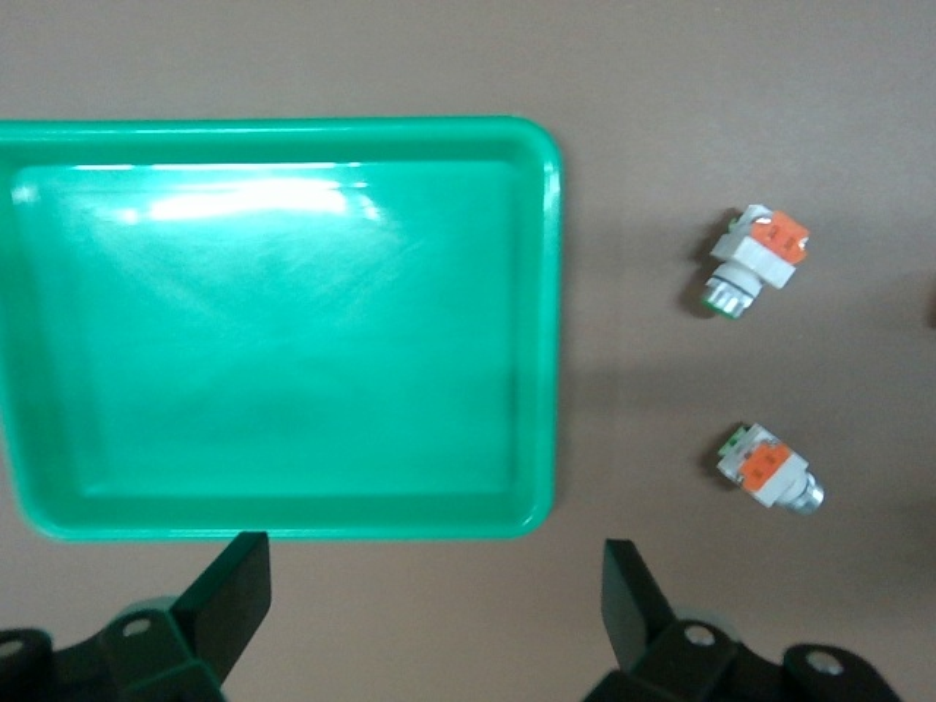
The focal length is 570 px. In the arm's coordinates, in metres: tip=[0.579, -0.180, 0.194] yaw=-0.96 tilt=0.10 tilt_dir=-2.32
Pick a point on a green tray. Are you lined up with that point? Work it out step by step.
Green tray: at (281, 328)
Going straight down, the gripper lands at: (449, 395)
Offset right in the picture ≈ -0.103 m
Offset up in the picture ≈ 0.046 m
Picture right, in the arm's axes = (cos(yaw), sin(yaw)) = (cos(-0.96), sin(-0.96)) = (0.574, -0.819)
Picture up, in the arm's axes = (-sin(yaw), cos(yaw)) = (0.819, 0.574)
Move = offset right × picture right + offset up × picture up = -0.103 × (0.574, -0.819) + 0.046 × (0.819, 0.574) = (-0.021, 0.111) m
New position = tip + move = (0.579, -0.180) + (-0.021, 0.111) = (0.558, -0.069) m
Distance to move = √((-0.021)² + 0.111²) = 0.113 m
Lined up (within 0.02 m)? 0.113 ≥ 0.02, so no
